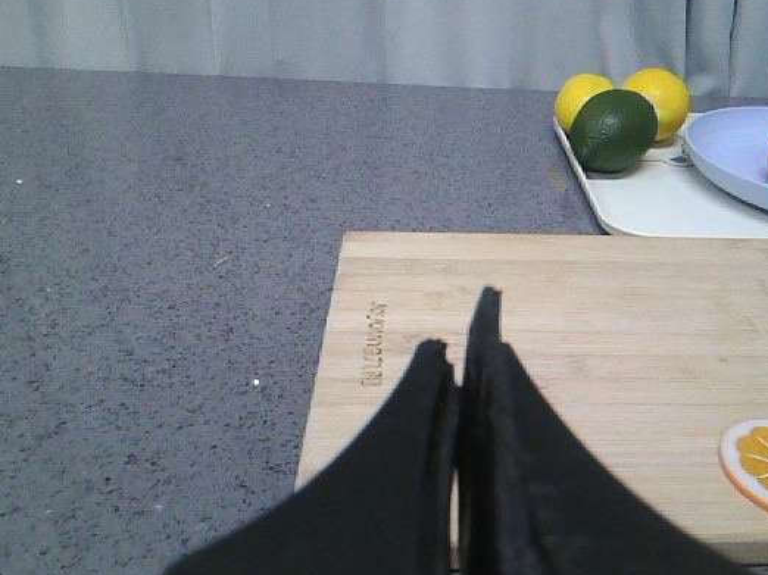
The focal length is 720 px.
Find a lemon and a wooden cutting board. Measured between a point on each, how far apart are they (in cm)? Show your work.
Lemon: pixel (580, 86), depth ≈ 67.2 cm
Wooden cutting board: pixel (658, 343), depth ≈ 38.5 cm
Difference across the image ≈ 19.4 cm
Depth difference = 67.2 - 38.5 = 28.7 cm
Total distance = √(difference across the image² + depth difference²) = √(19.4² + 28.7²) = 34.6 cm
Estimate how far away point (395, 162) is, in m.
0.628
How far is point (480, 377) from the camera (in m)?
0.111
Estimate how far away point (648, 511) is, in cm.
7.3
